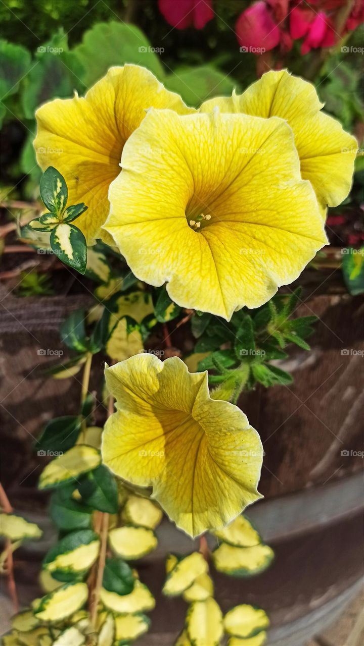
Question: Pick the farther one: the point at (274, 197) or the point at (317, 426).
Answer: The point at (317, 426)

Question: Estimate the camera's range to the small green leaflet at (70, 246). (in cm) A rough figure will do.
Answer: 19 centimetres

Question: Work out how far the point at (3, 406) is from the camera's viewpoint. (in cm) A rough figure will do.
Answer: 28 centimetres

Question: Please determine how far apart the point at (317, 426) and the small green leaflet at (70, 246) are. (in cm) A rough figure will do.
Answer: 15 centimetres

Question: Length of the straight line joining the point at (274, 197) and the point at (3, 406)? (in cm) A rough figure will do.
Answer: 16 centimetres

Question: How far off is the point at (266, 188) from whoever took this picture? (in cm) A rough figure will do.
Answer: 19 centimetres

